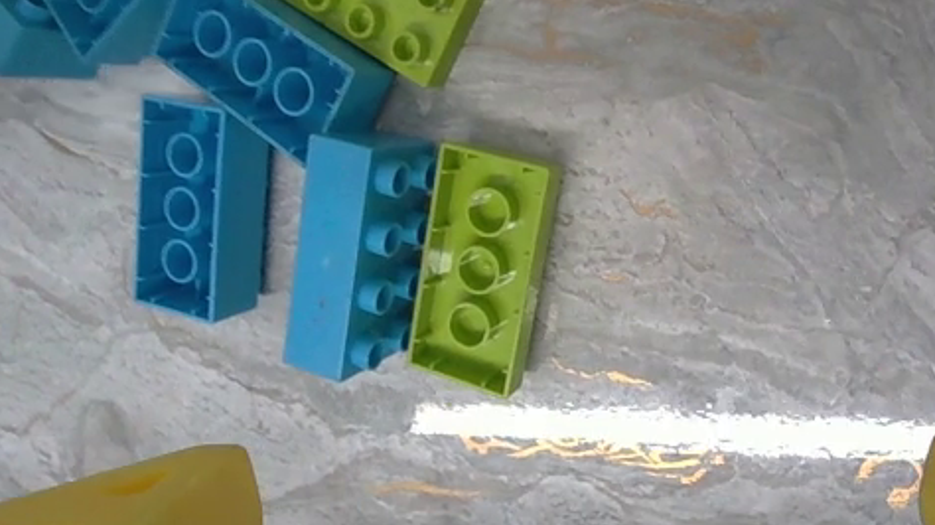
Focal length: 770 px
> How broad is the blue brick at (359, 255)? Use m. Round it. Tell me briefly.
It's about 0.03 metres across.
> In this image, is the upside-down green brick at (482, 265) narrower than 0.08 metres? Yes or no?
Yes
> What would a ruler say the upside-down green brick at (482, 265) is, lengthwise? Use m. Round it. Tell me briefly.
I'd say 0.06 metres.
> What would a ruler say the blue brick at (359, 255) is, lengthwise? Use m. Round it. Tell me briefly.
I'd say 0.06 metres.
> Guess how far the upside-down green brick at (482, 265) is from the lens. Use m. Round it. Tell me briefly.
About 0.21 metres.
